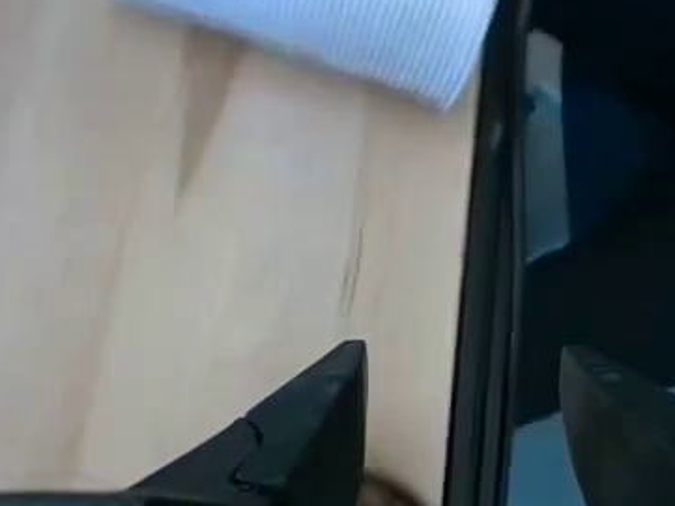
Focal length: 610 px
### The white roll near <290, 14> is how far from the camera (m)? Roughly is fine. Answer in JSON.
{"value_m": 0.25}

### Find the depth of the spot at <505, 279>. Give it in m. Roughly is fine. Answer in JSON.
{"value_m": 0.28}

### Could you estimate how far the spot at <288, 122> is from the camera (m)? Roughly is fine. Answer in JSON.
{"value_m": 0.28}

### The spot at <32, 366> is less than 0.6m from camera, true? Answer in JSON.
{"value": true}

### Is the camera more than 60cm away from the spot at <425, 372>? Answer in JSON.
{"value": false}

